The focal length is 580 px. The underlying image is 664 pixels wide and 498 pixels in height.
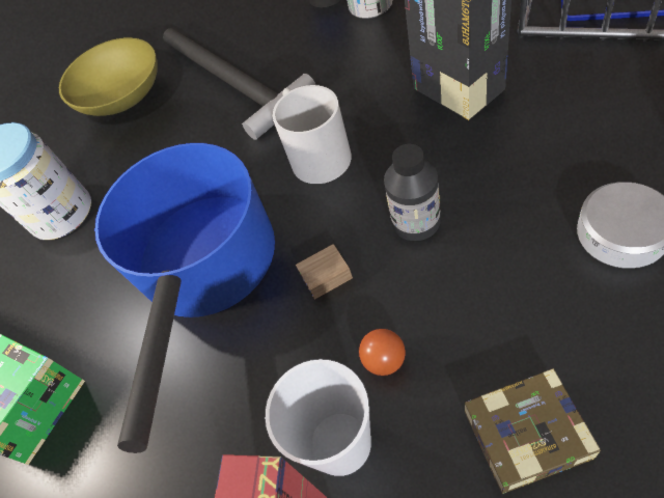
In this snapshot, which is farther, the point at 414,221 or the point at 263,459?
the point at 414,221

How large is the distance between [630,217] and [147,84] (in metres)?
0.636

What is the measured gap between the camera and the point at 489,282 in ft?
1.911

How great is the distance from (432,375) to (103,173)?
20.45 inches

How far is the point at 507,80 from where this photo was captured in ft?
2.387

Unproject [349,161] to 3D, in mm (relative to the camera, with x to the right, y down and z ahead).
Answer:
(21, -107, 701)

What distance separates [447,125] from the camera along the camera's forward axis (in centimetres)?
70.7

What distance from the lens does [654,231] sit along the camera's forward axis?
21.20 inches

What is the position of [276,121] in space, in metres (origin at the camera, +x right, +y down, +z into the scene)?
(-0.062, -0.142, 0.643)

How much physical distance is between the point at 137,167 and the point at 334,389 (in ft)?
1.103

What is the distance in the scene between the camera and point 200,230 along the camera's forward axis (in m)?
0.688

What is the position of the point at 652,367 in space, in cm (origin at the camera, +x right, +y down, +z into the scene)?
(28.2, 10.5, 50.7)

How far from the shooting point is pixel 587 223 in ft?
1.831

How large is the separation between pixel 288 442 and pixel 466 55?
439 mm

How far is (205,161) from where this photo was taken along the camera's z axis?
0.657 meters

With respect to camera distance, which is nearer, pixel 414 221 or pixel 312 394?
pixel 312 394

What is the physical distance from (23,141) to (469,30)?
0.502 m

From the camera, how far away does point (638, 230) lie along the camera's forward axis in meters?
0.542

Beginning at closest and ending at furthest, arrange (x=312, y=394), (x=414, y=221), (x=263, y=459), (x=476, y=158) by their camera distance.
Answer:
1. (x=263, y=459)
2. (x=312, y=394)
3. (x=414, y=221)
4. (x=476, y=158)

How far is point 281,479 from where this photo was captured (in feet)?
1.177

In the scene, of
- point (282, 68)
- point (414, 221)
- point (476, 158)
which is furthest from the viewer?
point (282, 68)

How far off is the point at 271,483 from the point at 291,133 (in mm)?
387
